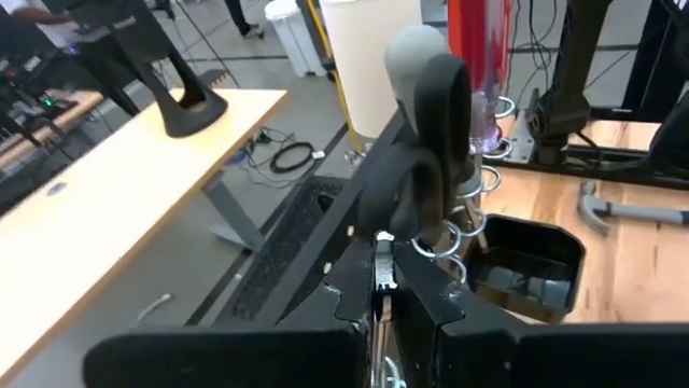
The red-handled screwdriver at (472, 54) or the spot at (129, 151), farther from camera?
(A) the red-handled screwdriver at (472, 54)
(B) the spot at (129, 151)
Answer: (B) the spot at (129, 151)
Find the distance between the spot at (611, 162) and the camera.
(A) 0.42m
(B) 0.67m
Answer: (B) 0.67m
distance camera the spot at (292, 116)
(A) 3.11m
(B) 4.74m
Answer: (A) 3.11m
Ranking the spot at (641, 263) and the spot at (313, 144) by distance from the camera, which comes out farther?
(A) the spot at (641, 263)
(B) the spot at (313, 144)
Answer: (B) the spot at (313, 144)
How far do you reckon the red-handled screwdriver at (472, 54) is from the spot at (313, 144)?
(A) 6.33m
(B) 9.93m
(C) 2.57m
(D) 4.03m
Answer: (C) 2.57m
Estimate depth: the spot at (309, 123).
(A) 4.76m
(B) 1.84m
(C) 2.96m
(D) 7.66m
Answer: (C) 2.96m
